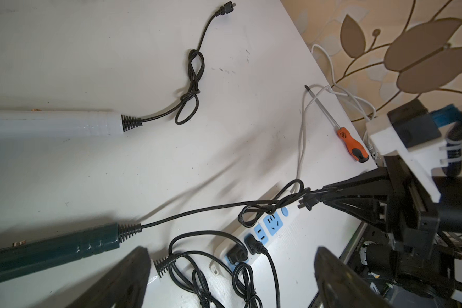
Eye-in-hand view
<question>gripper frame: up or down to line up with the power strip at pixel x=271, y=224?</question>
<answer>down</answer>
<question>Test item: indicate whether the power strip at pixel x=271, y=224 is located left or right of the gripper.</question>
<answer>right</answer>
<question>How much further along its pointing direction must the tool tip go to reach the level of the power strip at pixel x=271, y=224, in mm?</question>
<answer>174</answer>
